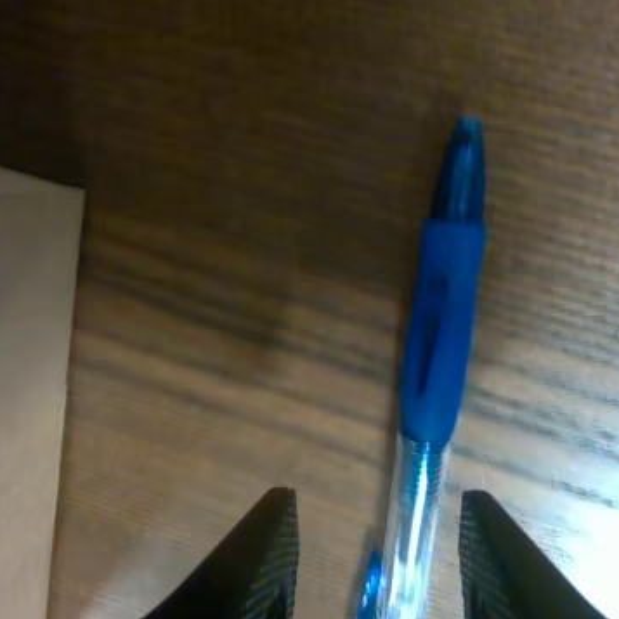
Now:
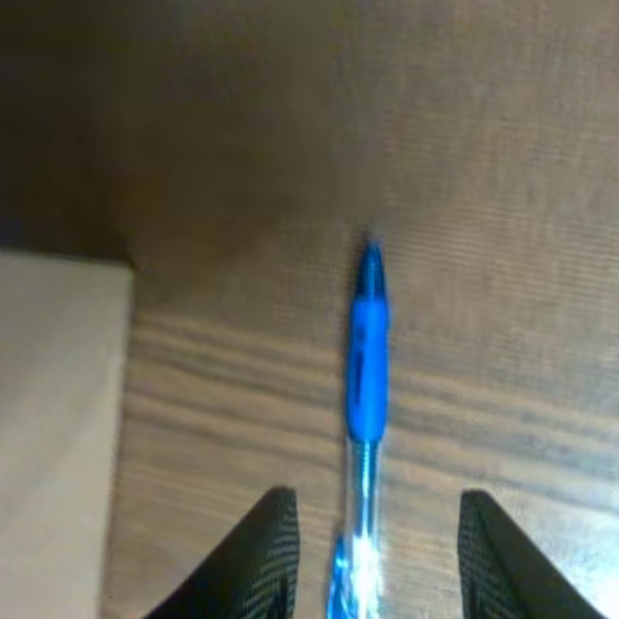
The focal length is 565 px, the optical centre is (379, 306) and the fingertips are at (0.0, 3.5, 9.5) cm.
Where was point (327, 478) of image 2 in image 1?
[359, 474]
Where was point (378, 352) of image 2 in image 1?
[463, 313]
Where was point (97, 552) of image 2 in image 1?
[47, 535]
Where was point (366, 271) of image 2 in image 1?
[454, 170]
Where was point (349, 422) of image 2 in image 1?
[404, 413]
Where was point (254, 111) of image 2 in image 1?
out of view
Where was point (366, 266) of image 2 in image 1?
[455, 162]
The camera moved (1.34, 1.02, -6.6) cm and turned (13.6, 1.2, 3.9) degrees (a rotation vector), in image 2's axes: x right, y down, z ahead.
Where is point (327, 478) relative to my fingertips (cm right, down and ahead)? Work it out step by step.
Same point in image 1: (359, 474)
Lens distortion: small
Without the rotation = (359, 474) rotated by (-13.6, -1.2, -3.9) degrees = (362, 636)
Parallax in y = 636 - 478 = 158 px
Pixels from centre = 636 - 306 = 330 px
Depth = (focal length · move down - pixels from centre · move ahead) / parallax = (565 · 1.02 - 330 · (-6.6)) / 158 = (576.3 - (-2178)) / 158 = 2754.3 / 158 = 17.4 cm
Right of the camera = (x - centre x) · depth / focal length = (327 - 379) · 17.4 / 565 = -1.6 cm
Down from the camera = (y - centre y) · depth / focal length = (478 - 306) · 17.4 / 565 = 5.3 cm
From the fingertips = (right, down, depth) - fingertips = (-1.6, 5.3, 17.4) - (0.0, 3.5, 9.5) = (-1.6, 1.8, 7.9) cm
Would the fingertips close on that exact spot? no
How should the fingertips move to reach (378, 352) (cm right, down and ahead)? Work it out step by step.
Same point in image 1: (463, 313)
Lens distortion: small
Without the rotation = (463, 313) rotated by (-13.6, -1.2, -3.9) degrees = (458, 444)
Parallax in y = 444 - 352 = 92 px
Pixels from centre = 444 - 306 = 138 px
Depth = (focal length · move down - pixels from centre · move ahead) / parallax = (565 · 1.02 - 138 · (-6.6)) / 92 = (576.3 - (-910.8)) / 92 = 1487.1 / 92 = 16.2 cm
Right of the camera = (x - centre x) · depth / focal length = (378 - 379) · 16.2 / 565 = 0.0 cm
Down from the camera = (y - centre y) · depth / focal length = (352 - 306) · 16.2 / 565 = 1.3 cm
From the fingertips = (right, down, depth) - fingertips = (0.0, 1.3, 16.2) - (0.0, 3.5, 9.5) = (0.0, -2.2, 6.7) cm
Would the fingertips close on that exact spot? no
